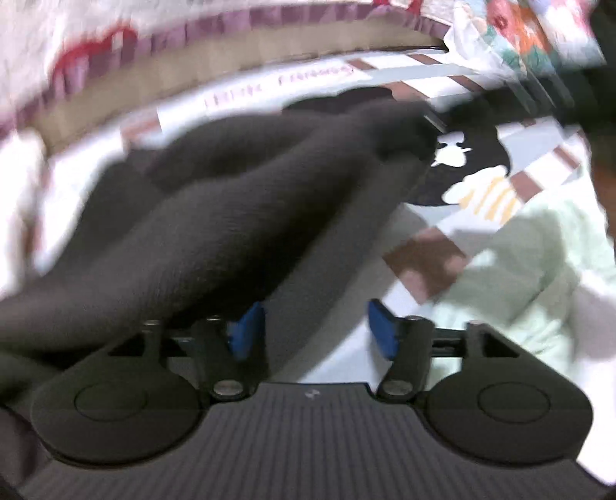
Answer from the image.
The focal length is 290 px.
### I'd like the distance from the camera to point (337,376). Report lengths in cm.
Roughly 18.4 cm.

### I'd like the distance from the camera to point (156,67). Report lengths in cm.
Roughly 40.0 cm.

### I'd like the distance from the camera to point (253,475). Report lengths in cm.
Roughly 3.6 cm.

